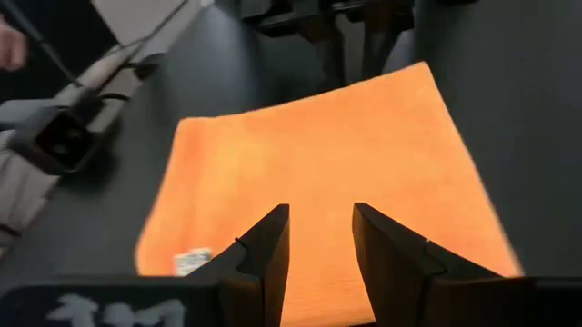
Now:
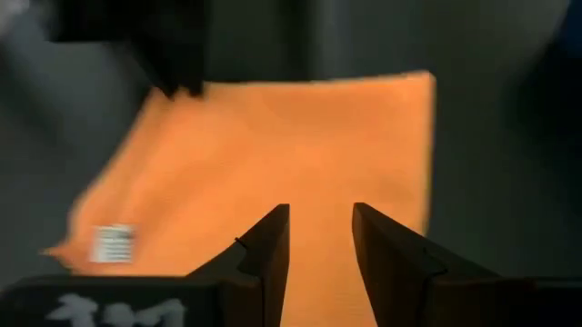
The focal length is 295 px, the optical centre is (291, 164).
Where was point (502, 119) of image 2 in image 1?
out of view
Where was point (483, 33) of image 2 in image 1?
out of view
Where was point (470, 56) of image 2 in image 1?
out of view
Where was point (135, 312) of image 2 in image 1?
on the gripper
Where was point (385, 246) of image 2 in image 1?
on the gripper
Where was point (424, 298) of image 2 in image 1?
on the gripper
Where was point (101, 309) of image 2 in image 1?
on the gripper
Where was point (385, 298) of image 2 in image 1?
on the gripper
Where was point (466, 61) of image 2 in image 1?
out of view
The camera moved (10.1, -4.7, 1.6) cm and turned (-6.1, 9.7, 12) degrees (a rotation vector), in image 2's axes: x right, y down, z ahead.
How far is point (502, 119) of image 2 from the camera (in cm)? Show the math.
Match in image 1: out of view, so can't triangulate
Depth ~ 18.0 cm
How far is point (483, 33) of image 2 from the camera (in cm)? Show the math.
Match in image 1: out of view, so can't triangulate
Depth ~ 21.7 cm
